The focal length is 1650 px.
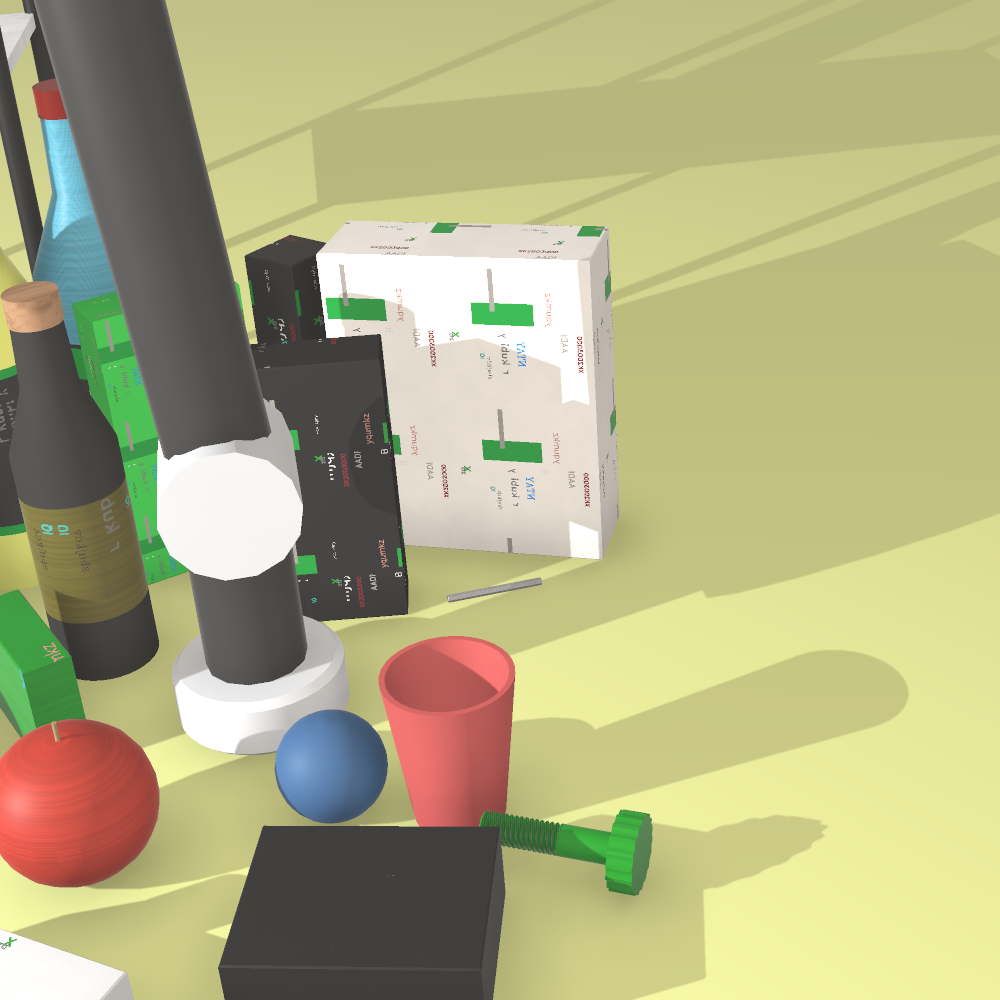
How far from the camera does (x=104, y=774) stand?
778 mm

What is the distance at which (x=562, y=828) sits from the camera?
78.2cm

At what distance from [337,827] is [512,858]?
9.2 cm

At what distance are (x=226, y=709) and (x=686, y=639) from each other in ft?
0.880

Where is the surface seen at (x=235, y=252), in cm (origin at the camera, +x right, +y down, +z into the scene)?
(-25.2, -23.6, 157.8)

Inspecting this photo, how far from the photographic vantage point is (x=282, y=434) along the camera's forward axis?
0.864 m

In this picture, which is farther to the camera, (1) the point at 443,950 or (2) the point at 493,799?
(2) the point at 493,799

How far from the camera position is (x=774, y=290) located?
140.7 centimetres

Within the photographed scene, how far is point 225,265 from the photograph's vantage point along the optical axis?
0.795 meters

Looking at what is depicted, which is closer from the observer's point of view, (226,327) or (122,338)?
(226,327)

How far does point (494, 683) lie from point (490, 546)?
0.798 feet

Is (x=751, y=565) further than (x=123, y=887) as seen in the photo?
Yes

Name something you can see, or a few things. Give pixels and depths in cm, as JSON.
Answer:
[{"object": "cup", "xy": [453, 743], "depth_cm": 78.1}]

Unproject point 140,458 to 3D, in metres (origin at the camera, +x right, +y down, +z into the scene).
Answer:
(-0.221, -0.025, 1.015)

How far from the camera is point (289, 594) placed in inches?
34.67

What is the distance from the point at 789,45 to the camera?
2.105 metres

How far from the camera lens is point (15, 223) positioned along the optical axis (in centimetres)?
169.8

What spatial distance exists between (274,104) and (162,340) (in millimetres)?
1307
